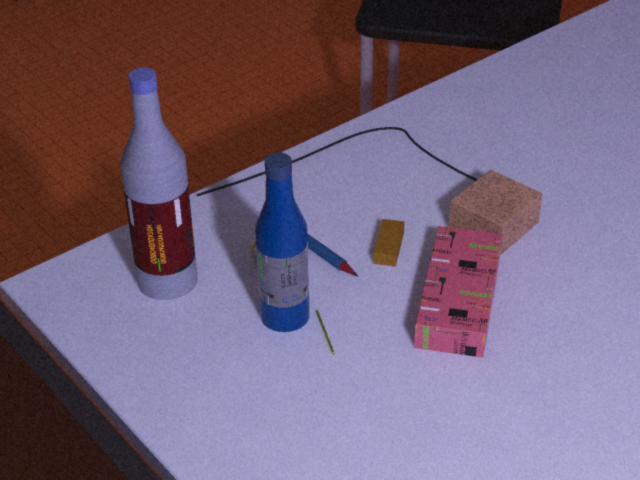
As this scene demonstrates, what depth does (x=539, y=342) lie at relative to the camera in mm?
1446

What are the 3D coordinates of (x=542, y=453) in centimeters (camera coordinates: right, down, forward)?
(23.9, 22.9, 131.3)

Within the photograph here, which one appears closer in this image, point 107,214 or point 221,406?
point 221,406

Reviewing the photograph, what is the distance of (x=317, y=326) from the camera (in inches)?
57.98

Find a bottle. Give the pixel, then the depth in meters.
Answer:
(282, 251), 1.387 meters

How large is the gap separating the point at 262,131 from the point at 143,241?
1.737 metres

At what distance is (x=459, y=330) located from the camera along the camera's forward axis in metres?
1.408

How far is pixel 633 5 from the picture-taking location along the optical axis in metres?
2.078

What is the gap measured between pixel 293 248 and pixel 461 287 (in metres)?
0.219

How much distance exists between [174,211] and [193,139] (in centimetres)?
173.4

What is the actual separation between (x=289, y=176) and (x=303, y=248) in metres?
0.098

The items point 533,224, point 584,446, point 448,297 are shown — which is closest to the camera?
point 584,446

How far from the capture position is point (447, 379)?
140.1 centimetres

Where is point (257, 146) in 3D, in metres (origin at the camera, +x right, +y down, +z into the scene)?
(-0.159, -0.238, 3.119)

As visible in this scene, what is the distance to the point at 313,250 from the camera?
5.158 ft

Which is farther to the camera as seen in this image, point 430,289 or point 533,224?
point 533,224

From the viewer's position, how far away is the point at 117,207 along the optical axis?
293.0cm

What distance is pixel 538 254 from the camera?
1.571m
